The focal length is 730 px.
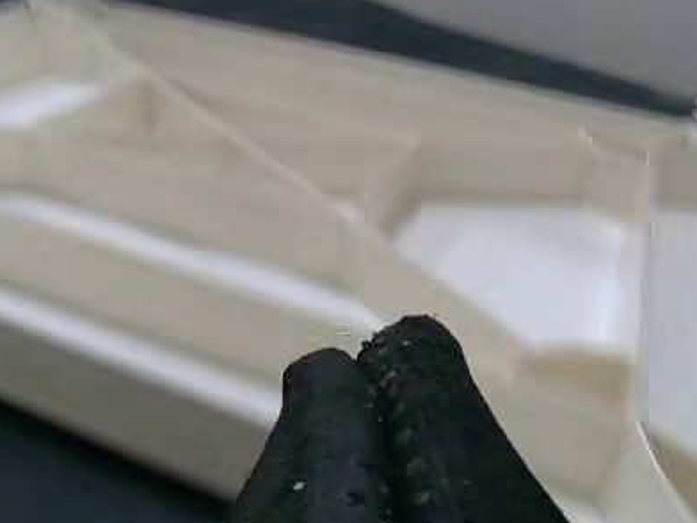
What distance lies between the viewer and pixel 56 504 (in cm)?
19.5

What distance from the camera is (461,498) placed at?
2.41 inches

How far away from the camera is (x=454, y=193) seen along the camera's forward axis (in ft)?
1.12

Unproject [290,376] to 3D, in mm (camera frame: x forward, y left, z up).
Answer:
(91, 7, -14)

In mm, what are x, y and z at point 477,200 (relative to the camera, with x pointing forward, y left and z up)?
(343, -59, 28)

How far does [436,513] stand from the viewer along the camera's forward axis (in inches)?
2.39

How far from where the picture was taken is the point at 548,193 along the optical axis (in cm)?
35.1

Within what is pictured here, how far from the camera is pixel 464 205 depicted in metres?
0.34

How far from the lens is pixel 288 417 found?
78 mm

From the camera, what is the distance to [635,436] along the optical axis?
170mm

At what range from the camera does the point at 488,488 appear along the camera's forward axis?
0.205ft

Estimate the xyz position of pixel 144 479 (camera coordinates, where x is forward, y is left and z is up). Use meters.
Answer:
(0.202, 0.058, -0.062)
